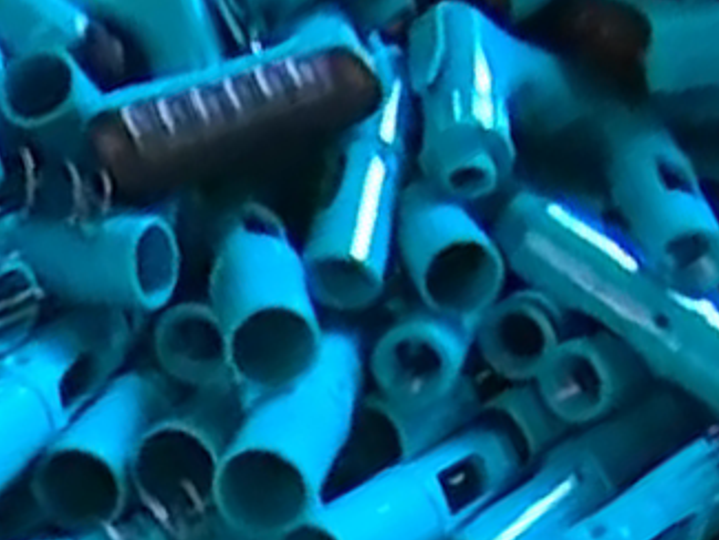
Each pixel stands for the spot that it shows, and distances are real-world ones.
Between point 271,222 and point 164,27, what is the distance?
3.60 inches

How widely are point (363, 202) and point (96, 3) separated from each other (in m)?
0.13

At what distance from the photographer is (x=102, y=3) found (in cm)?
60.3

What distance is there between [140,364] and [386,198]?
4.23 inches

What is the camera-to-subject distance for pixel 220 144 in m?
0.54

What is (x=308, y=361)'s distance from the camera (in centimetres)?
49.3

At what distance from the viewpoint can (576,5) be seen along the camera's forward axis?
649 millimetres

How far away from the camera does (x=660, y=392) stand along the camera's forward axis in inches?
22.00

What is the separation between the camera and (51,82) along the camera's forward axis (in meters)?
0.55

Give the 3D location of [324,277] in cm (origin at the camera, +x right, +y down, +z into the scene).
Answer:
(-1.2, 0.3, 54.6)

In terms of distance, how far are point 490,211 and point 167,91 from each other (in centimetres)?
13.8

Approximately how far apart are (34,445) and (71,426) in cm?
2.1

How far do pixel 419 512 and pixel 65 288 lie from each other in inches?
5.42

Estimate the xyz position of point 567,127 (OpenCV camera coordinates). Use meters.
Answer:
(0.085, -0.058, 0.645)

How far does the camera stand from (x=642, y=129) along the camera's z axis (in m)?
0.63

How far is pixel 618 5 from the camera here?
63.4cm

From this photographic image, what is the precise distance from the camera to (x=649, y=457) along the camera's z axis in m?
0.56

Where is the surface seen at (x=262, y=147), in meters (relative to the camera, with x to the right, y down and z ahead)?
(-0.034, -0.043, 0.552)
